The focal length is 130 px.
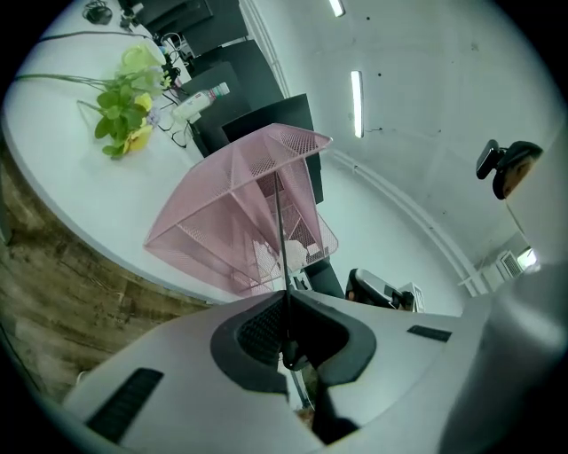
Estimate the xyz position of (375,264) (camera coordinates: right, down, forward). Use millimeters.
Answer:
(1419, 608, 1817)

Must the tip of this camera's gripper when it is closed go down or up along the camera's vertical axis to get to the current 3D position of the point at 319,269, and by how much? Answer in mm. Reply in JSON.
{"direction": "down", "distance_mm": 472}

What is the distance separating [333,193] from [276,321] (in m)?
3.034

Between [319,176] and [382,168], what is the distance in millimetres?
2848

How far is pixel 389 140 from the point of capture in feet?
6.247

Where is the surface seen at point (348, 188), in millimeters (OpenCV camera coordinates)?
(1412, -834, 2763)

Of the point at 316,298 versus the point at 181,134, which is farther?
the point at 181,134

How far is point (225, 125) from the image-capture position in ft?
1.087

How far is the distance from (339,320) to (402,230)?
275.7 centimetres

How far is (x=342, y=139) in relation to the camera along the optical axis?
286.4 centimetres

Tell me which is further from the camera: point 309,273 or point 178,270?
point 309,273

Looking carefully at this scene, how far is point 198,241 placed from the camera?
152 mm

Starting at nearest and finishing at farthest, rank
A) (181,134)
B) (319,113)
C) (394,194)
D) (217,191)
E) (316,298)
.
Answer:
(316,298) → (217,191) → (181,134) → (394,194) → (319,113)

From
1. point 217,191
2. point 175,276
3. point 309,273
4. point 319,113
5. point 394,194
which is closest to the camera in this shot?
point 217,191

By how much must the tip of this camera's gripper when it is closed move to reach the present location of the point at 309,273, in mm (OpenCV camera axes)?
(283, 514, 1417)

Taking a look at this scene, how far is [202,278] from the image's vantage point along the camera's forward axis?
0.725ft

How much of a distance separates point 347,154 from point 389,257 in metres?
2.678

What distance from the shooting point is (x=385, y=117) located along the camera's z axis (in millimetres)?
1677

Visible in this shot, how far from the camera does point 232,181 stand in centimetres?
13.6

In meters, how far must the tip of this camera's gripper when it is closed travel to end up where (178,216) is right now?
0.148

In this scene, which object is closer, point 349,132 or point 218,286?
point 218,286

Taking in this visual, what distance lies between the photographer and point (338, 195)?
2745 millimetres

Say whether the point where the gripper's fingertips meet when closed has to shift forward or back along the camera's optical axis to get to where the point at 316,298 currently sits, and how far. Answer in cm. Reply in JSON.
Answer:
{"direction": "back", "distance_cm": 2.1}

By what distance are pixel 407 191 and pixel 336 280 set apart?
2.322 m

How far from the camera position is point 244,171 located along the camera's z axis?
14.3 cm

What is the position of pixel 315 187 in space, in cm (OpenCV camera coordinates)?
(15.3, -19.1, 64.3)

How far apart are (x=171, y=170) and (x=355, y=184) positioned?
323.9cm
